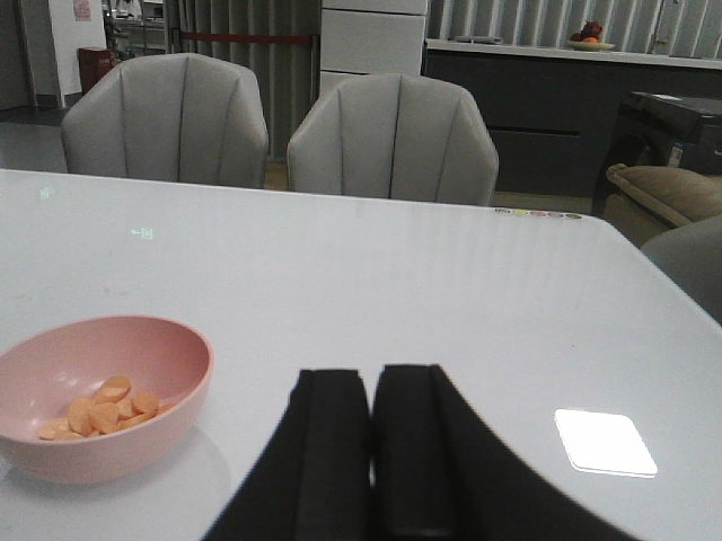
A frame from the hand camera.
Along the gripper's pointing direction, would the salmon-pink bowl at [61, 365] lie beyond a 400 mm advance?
no

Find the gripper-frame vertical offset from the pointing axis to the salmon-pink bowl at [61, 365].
127 mm down

